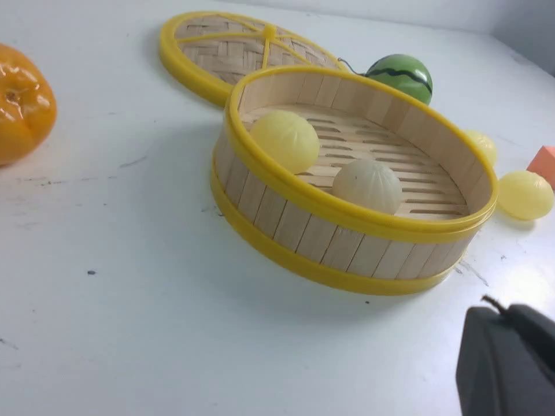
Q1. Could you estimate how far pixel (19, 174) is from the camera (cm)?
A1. roughly 35.7 centimetres

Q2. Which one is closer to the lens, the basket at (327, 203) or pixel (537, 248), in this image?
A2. the basket at (327, 203)

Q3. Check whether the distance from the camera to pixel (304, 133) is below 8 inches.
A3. no

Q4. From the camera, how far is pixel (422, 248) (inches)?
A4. roughly 13.6 inches

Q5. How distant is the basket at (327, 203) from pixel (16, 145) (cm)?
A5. roughly 19.9 centimetres

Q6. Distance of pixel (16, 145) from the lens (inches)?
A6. roughly 13.2 inches

